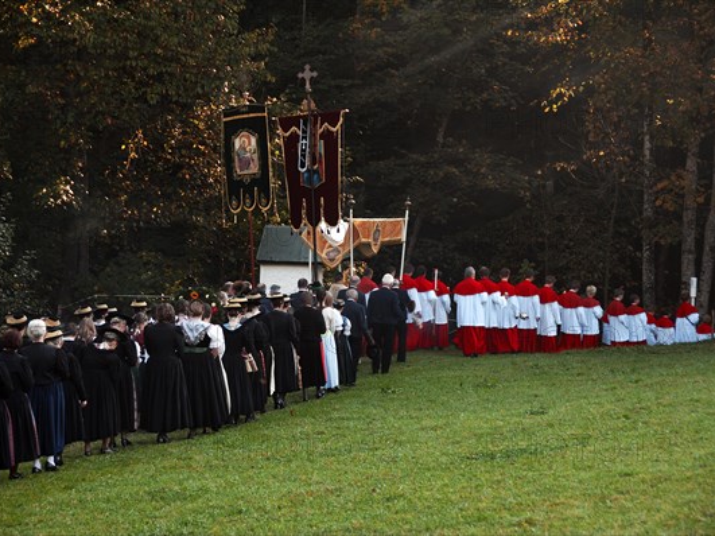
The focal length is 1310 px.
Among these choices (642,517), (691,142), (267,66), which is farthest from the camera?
(267,66)

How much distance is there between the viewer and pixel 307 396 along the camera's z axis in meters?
24.1

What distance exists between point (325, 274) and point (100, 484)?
17553 mm

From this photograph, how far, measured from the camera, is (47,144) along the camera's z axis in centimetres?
3516

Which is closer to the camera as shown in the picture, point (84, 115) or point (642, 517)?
point (642, 517)

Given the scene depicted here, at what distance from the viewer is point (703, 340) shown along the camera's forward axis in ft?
99.0

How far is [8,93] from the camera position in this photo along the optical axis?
33.2 meters

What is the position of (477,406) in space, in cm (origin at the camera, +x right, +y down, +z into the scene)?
(183, 211, 2004)

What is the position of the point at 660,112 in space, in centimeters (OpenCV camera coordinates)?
(702, -360, 3036)

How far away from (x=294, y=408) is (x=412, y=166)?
2303 centimetres

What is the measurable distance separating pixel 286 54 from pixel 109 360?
92.5ft

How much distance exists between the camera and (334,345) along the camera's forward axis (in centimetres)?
2397

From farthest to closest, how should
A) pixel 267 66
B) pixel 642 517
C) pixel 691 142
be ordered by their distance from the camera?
pixel 267 66 → pixel 691 142 → pixel 642 517

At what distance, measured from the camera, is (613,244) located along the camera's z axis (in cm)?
4184

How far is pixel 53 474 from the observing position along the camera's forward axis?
56.5ft

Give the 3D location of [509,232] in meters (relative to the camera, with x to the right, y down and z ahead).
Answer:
(5.12, -1.20, 44.10)

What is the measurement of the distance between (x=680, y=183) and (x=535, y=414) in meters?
13.7

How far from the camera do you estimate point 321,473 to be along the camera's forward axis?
1537 centimetres

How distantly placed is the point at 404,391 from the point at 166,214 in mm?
15733

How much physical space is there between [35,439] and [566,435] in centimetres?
677

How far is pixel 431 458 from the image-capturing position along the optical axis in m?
15.6

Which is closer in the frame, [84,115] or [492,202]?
[84,115]

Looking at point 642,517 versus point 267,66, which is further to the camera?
point 267,66
